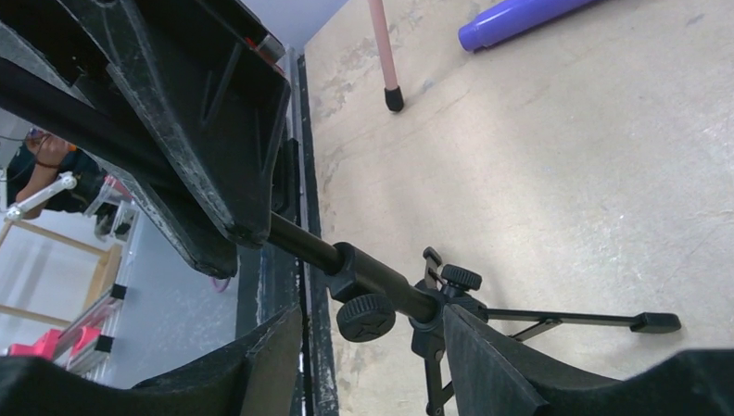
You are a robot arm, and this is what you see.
Taking depth into account, what's the distance between the point at (316, 197) and the point at (523, 300), in millimetres? No need to be exact. Use a full sentence.
A string stretched from the point at (316, 197) to the point at (523, 300) would measure 297 mm.

In terms of distance to the camera, which is greater: the point at (479, 268) or the point at (563, 371)? Use a full sentence.
In terms of distance to the camera, between the point at (479, 268) and the point at (563, 371) the larger belongs to the point at (479, 268).

Has the point at (636, 44) got more than 190 mm of space between it and the camera? Reply YES or NO.
YES.

